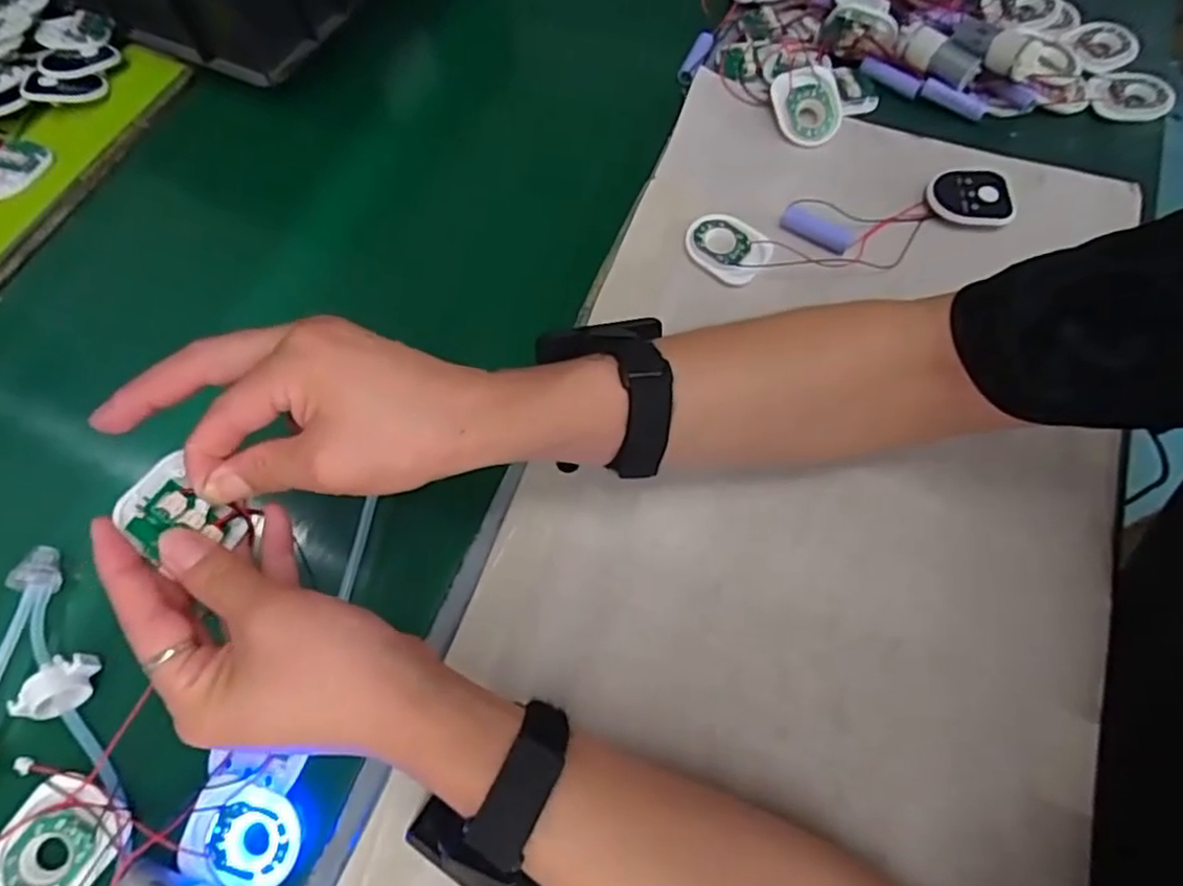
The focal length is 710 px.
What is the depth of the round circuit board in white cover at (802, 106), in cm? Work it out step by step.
Edges: (796, 68), (818, 146)
Actual size ≈ 6.1 cm
Size in the image = √((818 - 796)² + (146 - 68)²) = 81 px
Depth = focal length × actual size / size in the image = 710 × 6.1 / 81 = 53.5 cm
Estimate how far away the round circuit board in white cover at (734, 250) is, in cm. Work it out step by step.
Edges: (690, 223), (761, 271)
Actual size ≈ 5.8 cm
Size in the image = √((761 - 690)² + (271 - 223)²) = 86 px
Depth = focal length × actual size / size in the image = 710 × 5.8 / 86 = 47.9 cm
